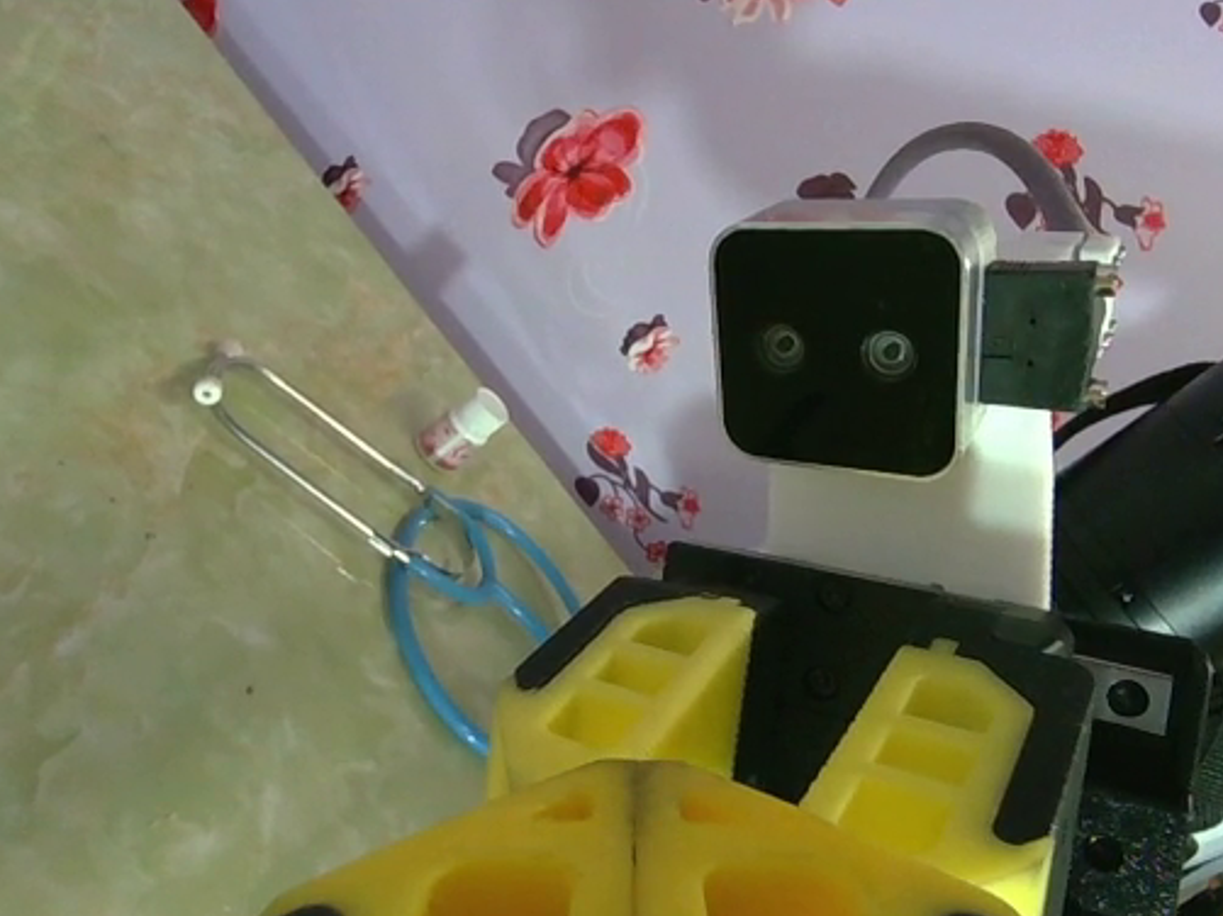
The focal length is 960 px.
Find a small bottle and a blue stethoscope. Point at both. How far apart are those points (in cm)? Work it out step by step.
Small bottle: at (464, 427), depth ≈ 55.1 cm
Blue stethoscope: at (468, 585), depth ≈ 50.1 cm
Difference in the image plane ≈ 8.5 cm
Depth difference = 55.1 - 50.1 = 5.0 cm
Distance = √(difference in the image plane² + depth difference²) = √(8.5² + 5.0²) = 9.9 cm
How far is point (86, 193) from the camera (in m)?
0.470
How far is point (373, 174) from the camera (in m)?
0.745
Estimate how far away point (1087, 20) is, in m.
0.605
